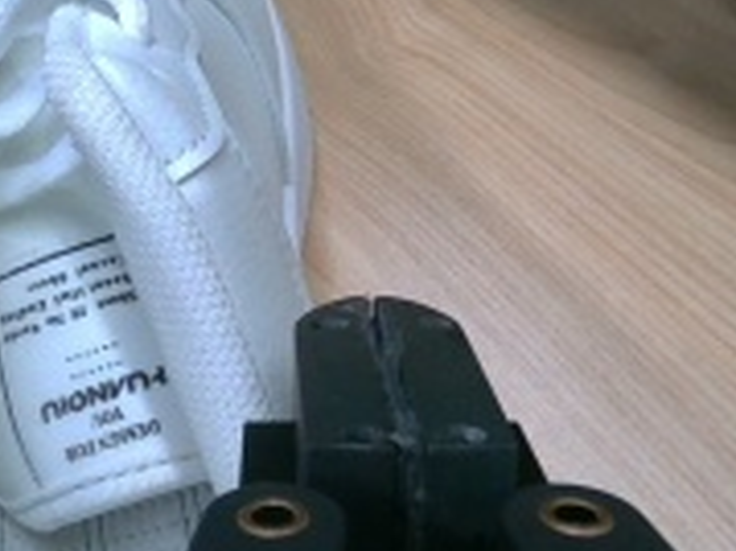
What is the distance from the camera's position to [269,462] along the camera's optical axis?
0.283 ft

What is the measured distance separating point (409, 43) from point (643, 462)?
0.437ft

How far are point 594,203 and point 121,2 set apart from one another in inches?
4.46

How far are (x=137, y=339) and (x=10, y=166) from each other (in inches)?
1.75

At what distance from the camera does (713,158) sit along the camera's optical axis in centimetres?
21.4

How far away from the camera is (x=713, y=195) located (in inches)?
8.20

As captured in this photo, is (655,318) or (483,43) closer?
(655,318)

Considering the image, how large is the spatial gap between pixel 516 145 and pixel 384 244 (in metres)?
0.042

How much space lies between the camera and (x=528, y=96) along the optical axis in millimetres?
234

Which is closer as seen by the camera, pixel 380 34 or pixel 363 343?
pixel 363 343

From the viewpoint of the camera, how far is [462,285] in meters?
0.205

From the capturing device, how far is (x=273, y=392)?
12.1 cm

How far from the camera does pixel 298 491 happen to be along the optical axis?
2.89 inches

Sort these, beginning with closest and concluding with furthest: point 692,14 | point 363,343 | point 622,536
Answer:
1. point 622,536
2. point 363,343
3. point 692,14

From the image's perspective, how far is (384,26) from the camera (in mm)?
258

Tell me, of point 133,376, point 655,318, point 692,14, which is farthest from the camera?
point 692,14

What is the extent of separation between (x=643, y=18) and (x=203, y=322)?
0.171 m

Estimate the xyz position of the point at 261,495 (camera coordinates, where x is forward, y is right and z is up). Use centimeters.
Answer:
(7.2, -0.9, -1.8)

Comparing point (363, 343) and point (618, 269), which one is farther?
point (618, 269)

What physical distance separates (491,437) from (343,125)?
16.8cm

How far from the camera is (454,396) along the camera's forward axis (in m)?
0.089

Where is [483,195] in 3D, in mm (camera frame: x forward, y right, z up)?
(219, 27, 19)

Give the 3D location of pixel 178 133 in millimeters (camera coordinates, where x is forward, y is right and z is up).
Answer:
(139, -30, 22)
